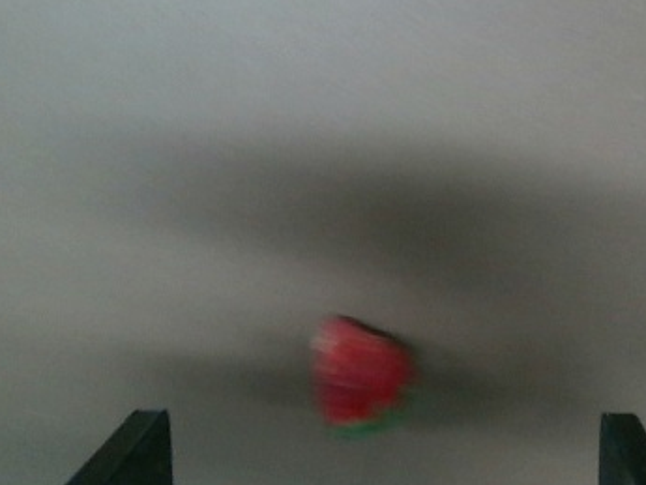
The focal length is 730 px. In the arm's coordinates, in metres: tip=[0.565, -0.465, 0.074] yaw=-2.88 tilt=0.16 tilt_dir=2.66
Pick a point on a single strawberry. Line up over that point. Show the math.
Single strawberry: at (362, 373)
Where the gripper would land: (372, 296)
Error right in the image ≈ -0.005 m
Error up in the image ≈ -0.023 m
Image right, in the arm's axes = (cos(yaw), sin(yaw)) = (cos(-2.88), sin(-2.88)) = (-0.966, -0.259)
Image up, in the arm's axes = (-sin(yaw), cos(yaw)) = (0.259, -0.966)
Move = error right × image right + error up × image up = -0.005 × (-0.966, -0.259) + (-0.023) × (0.259, -0.966) = (-0.001, 0.024) m
Goal = tip + move = (0.565, -0.465) + (-0.001, 0.024) = (0.564, -0.441) m
Length of the move = √((-0.001)² + 0.024²) = 0.024 m
Lined up to begin with (within 0.02 m)? 0.024 ≥ 0.02, so no
